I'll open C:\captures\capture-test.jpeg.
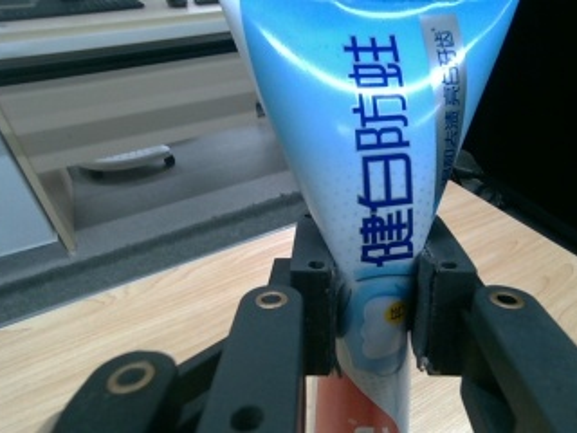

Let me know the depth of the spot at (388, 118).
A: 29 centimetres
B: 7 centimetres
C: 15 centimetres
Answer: B
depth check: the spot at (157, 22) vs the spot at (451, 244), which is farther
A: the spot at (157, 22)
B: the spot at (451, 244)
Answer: A
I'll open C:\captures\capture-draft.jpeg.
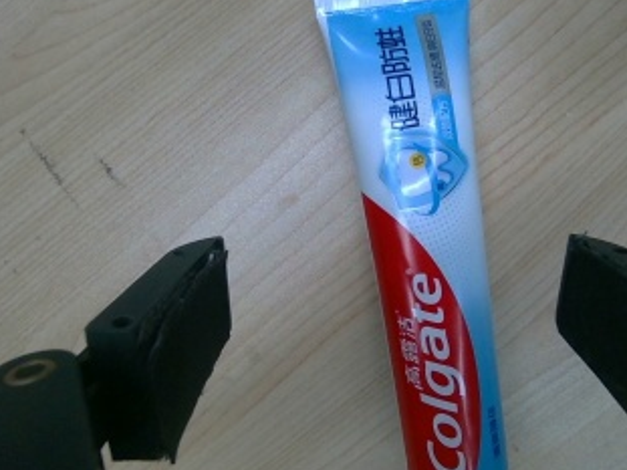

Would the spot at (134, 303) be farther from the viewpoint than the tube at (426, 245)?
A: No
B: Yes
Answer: A
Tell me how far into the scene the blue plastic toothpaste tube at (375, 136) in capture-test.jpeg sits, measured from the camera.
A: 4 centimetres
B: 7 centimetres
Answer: B
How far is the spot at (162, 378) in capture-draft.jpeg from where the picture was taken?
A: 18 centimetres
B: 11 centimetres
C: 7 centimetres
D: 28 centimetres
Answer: C
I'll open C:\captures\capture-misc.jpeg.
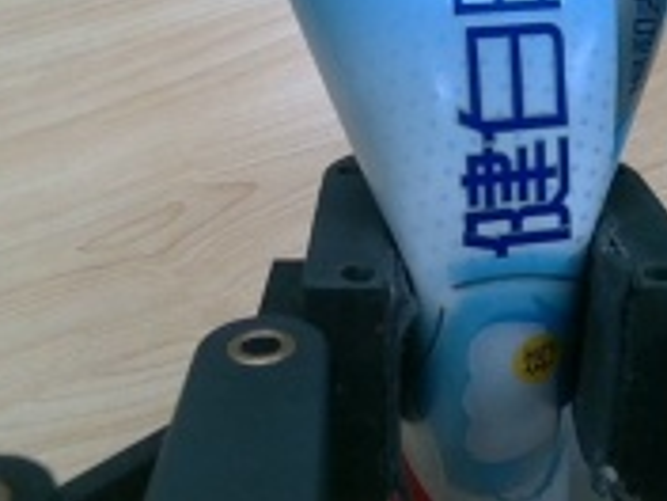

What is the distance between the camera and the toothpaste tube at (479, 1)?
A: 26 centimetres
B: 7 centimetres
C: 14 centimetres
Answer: B
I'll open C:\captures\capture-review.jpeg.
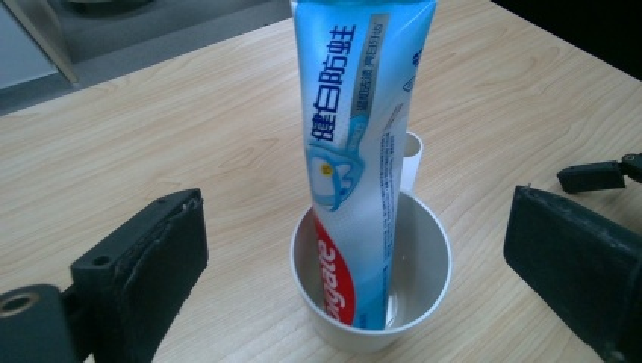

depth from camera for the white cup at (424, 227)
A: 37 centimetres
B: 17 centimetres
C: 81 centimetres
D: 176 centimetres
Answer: B
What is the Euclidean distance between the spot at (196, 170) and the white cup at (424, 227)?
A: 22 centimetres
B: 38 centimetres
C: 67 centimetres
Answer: A
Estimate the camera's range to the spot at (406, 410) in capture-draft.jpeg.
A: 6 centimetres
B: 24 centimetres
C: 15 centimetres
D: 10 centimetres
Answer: C
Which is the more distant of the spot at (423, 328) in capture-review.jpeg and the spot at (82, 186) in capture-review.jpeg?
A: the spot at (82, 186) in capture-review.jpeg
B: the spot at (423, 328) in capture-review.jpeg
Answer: A
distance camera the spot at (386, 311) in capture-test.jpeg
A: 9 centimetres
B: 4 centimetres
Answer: A
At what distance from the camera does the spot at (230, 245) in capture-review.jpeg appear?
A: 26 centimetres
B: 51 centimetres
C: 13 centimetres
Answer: A
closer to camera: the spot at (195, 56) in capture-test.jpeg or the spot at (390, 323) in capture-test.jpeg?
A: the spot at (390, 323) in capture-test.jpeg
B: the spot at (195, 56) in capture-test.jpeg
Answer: A
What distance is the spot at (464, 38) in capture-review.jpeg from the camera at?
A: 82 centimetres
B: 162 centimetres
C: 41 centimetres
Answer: C
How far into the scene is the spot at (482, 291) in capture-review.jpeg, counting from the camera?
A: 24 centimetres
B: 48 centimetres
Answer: A
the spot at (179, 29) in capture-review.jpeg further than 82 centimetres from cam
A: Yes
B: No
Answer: A
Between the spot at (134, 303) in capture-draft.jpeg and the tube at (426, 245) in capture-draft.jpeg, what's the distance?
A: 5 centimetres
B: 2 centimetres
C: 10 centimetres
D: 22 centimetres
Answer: C
